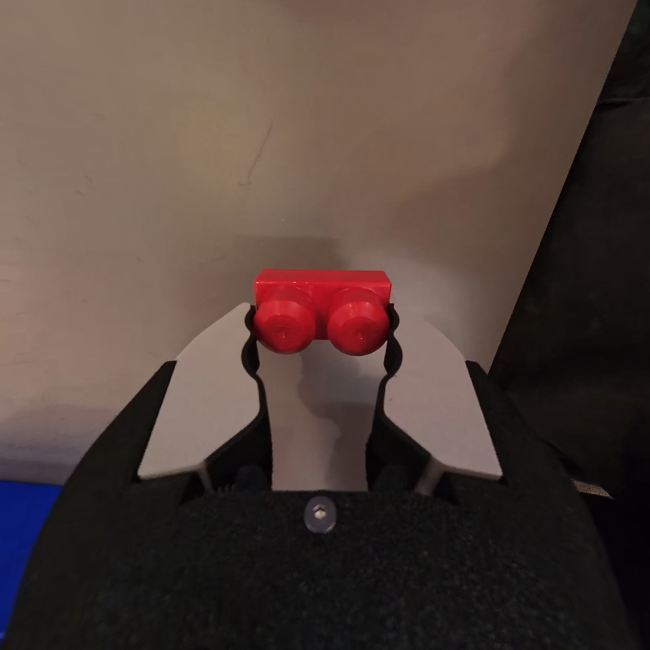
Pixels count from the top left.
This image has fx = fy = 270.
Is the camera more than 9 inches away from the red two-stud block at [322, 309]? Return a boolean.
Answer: false
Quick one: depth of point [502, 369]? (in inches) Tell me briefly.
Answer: 9.2 inches, roughly.
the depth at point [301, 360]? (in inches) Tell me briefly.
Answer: About 8.7 inches from the camera.
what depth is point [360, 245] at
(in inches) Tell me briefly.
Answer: The camera is 7.7 inches from point [360, 245].
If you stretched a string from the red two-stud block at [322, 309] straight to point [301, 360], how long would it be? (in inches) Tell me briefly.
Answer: About 4.0 inches apart.
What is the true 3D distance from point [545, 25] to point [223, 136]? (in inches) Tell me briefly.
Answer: The distance is about 8.0 inches.
